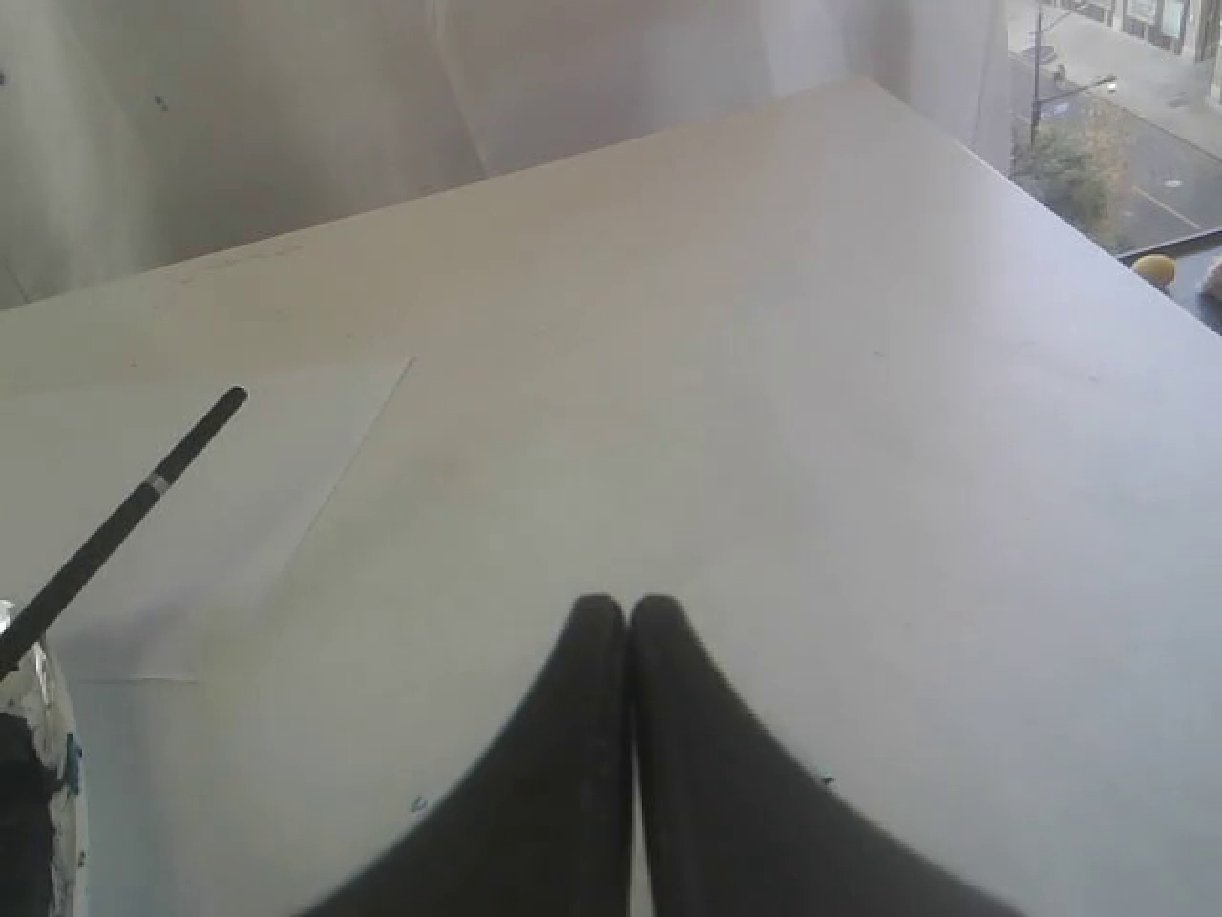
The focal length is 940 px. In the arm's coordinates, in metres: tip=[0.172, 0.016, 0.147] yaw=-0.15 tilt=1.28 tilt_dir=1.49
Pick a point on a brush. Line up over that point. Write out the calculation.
Brush: pixel (125, 512)
Spot straight below the gripper: below the picture
Offset right in the picture ~ -0.220 m
Offset up in the picture ~ 0.201 m
Picture right, in the arm's axes = (cos(yaw), sin(yaw)) = (cos(-0.15), sin(-0.15)) = (0.989, -0.149)
Picture up, in the arm's axes = (-sin(yaw), cos(yaw)) = (0.149, 0.989)
Move = offset right * picture right + offset up * picture up = -0.220 * (0.989, -0.149) + 0.201 * (0.149, 0.989) = (-0.188, 0.232) m
New position = tip + move = (0.172, 0.016) + (-0.188, 0.232) = (-0.016, 0.248) m
Distance to move = sqrt((-0.188)**2 + 0.232**2) = 0.299 m
Lined up before the move (within 0.02 m)? 0.299 >= 0.02, so no
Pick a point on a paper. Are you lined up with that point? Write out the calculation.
Paper: pixel (251, 461)
Spot straight below the gripper: below the picture
Offset right in the picture ~ -0.212 m
Offset up in the picture ~ 0.283 m
Picture right, in the arm's axes = (cos(yaw), sin(yaw)) = (cos(-0.15), sin(-0.15)) = (0.989, -0.149)
Picture up, in the arm's axes = (-sin(yaw), cos(yaw)) = (0.149, 0.989)
Move = offset right * picture right + offset up * picture up = -0.212 * (0.989, -0.149) + 0.283 * (0.149, 0.989) = (-0.168, 0.311) m
New position = tip + move = (0.172, 0.016) + (-0.168, 0.311) = (0.004, 0.327) m
Distance to move = sqrt((-0.168)**2 + 0.311**2) = 0.353 m
Lined up (within 0.02 m)? 0.353 >= 0.02, so no
